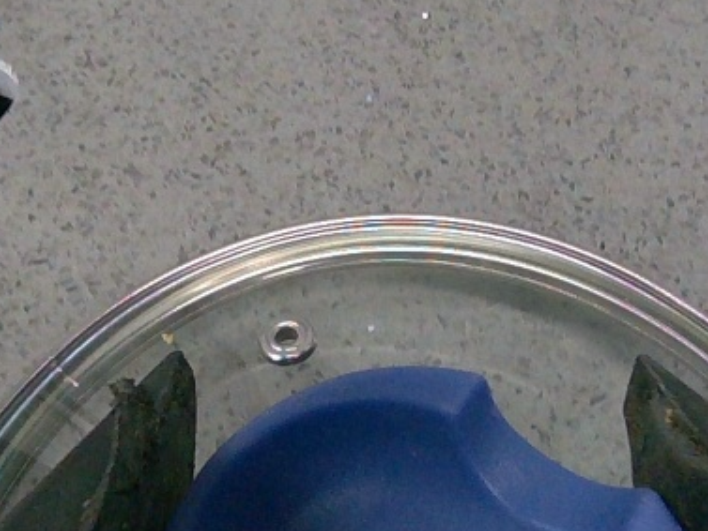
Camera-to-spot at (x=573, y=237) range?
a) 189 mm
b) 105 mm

a) 189 mm

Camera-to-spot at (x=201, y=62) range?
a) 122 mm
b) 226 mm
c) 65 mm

b) 226 mm

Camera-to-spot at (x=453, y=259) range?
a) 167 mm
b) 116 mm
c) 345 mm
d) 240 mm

a) 167 mm

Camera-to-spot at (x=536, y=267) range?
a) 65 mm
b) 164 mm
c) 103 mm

b) 164 mm

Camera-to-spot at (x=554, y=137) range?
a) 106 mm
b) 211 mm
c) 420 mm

b) 211 mm

